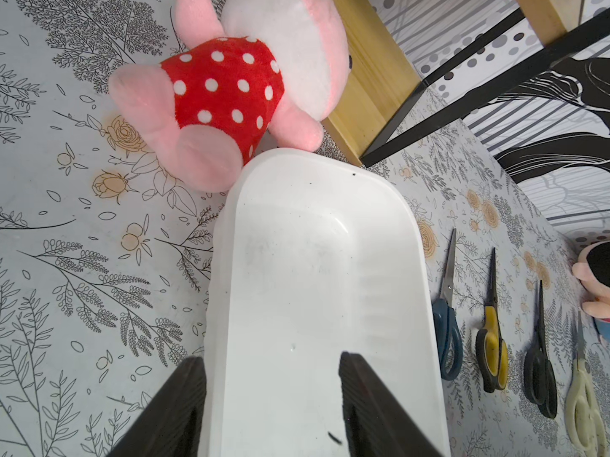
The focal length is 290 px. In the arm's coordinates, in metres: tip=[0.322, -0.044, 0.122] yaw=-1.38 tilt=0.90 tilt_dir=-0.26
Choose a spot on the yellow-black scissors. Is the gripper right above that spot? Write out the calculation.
Yellow-black scissors: at (492, 348)
Going straight down, the gripper lands at: (187, 337)
Offset right in the picture ≈ 0.339 m
Offset up in the picture ≈ -0.027 m
Picture right, in the arm's axes = (cos(yaw), sin(yaw)) = (cos(-1.38), sin(-1.38)) = (0.190, -0.982)
Picture up, in the arm's axes = (-sin(yaw), cos(yaw)) = (0.982, 0.190)
Move = offset right × picture right + offset up × picture up = 0.339 × (0.190, -0.982) + (-0.027) × (0.982, 0.190) = (0.038, -0.338) m
Target = tip + move = (0.322, -0.044) + (0.038, -0.338) = (0.360, -0.382) m
Length of the move = √(0.038² + (-0.338)²) = 0.340 m
Lined up (within 0.02 m)? 0.340 ≥ 0.02, so no
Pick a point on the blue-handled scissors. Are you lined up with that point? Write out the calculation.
Blue-handled scissors: at (447, 329)
Going straight down, the gripper lands at: (187, 337)
Offset right in the picture ≈ 0.264 m
Offset up in the picture ≈ -0.005 m (measured parallel to the ground, though from here the point appears above the landing spot)
Picture right, in the arm's axes = (cos(yaw), sin(yaw)) = (cos(-1.38), sin(-1.38)) = (0.190, -0.982)
Picture up, in the arm's axes = (-sin(yaw), cos(yaw)) = (0.982, 0.190)
Move = offset right × picture right + offset up × picture up = 0.264 × (0.190, -0.982) + (-0.005) × (0.982, 0.190) = (0.045, -0.260) m
Target = tip + move = (0.322, -0.044) + (0.045, -0.260) = (0.367, -0.304) m
Length of the move = √(0.045² + (-0.260)²) = 0.264 m
Lined up (within 0.02 m)? 0.264 ≥ 0.02, so no
